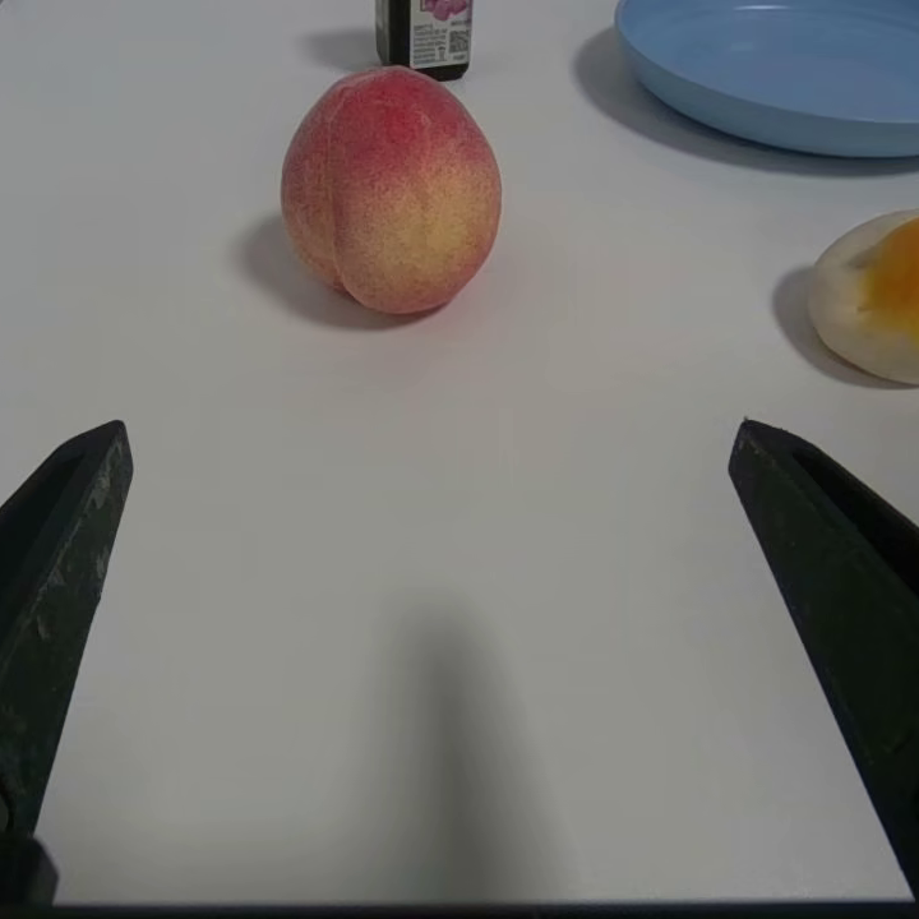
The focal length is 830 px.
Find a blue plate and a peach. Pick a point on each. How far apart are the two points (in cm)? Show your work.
Blue plate: at (843, 78), depth ≈ 40.1 cm
Peach: at (389, 195), depth ≈ 24.0 cm
Difference across the image ≈ 25.5 cm
Depth difference = 40.1 − 24.0 = 16.1 cm
Distance = √(difference across the image² + depth difference²) = √(25.5² + 16.1²) = 30.2 cm
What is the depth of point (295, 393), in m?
0.262
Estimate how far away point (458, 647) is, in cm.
19.8
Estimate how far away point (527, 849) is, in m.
0.165
